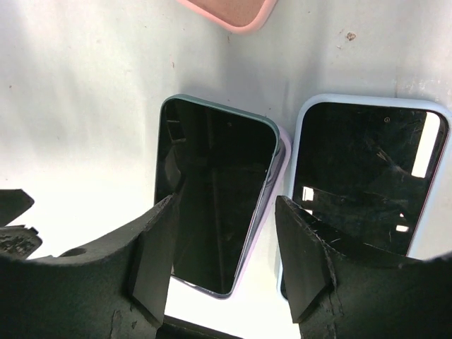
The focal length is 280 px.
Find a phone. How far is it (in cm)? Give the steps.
Position in the image: (366, 166)
Edge pixels: (293, 149), (433, 182)
Size in pixels = sqrt((433 - 293)**2 + (182 - 149)**2) = 144 px
Real size ~ 7.4 cm
Depth = focal length * real size / size in pixels = 280 * 7.4 / 144 = 14.4 cm
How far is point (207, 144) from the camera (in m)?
0.164
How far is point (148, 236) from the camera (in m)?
0.094
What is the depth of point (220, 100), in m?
0.175
